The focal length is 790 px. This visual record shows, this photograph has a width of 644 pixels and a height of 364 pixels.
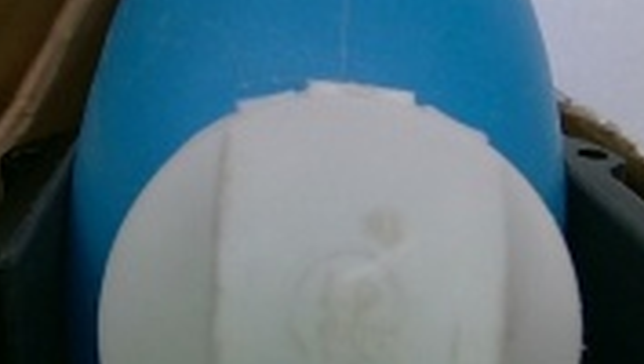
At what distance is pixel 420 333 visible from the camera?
5.9cm

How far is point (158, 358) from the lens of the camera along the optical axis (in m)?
0.07

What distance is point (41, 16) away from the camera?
1.055 feet

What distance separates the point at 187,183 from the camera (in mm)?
67

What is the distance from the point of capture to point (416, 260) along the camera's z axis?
0.06 meters

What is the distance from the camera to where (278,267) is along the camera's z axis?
0.193ft

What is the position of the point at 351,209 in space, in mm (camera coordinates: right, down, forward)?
(2, 2, 61)

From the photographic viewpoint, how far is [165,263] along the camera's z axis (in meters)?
0.07

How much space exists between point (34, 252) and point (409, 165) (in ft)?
0.13

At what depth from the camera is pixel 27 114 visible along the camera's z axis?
16.2 centimetres

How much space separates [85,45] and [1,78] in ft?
0.58

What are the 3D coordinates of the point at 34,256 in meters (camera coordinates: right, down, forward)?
(-0.030, 0.008, 0.080)

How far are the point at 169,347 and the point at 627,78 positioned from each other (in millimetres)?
305

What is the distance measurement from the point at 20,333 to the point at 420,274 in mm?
41
